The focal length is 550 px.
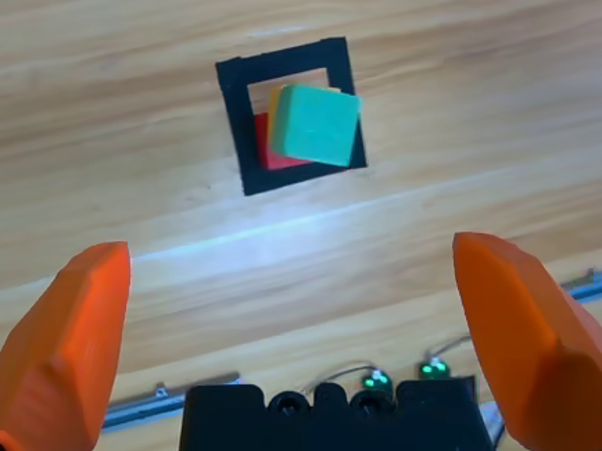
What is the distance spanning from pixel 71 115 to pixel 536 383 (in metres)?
0.372

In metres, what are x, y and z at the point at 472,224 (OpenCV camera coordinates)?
(0.143, -0.001, 0.471)

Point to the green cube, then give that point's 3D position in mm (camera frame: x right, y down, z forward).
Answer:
[315,124], at (9, -63, 343)

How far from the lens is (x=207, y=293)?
1.422 feet

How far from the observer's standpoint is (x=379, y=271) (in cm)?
46.1

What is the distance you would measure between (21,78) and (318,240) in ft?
0.835

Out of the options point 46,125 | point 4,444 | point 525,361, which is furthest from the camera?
point 46,125

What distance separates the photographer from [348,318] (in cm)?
46.3

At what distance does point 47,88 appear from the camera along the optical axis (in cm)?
38.3

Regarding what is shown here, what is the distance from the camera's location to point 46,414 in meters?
0.089

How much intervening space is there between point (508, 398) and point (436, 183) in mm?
358

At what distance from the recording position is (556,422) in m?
0.103

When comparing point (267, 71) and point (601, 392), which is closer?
point (601, 392)

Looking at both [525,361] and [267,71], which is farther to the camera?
[267,71]

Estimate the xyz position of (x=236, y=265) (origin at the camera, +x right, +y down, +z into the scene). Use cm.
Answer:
(-5.2, 3.2, 43.5)

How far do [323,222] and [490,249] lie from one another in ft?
1.046

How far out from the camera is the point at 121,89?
0.394 meters

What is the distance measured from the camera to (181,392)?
44.3cm
